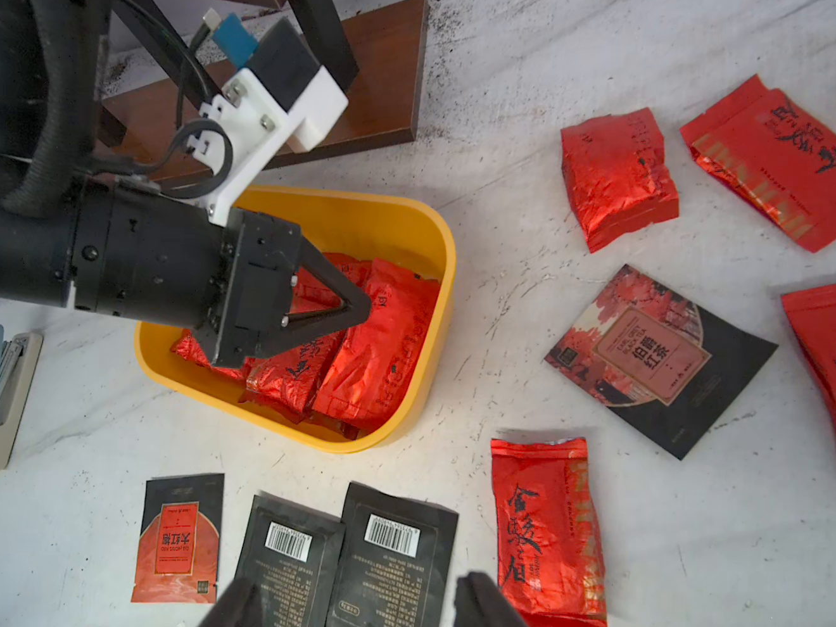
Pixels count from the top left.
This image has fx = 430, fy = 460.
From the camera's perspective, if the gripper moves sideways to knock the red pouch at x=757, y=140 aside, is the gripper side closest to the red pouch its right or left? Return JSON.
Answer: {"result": "right"}
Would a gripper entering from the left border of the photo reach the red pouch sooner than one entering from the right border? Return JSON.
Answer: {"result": "no"}
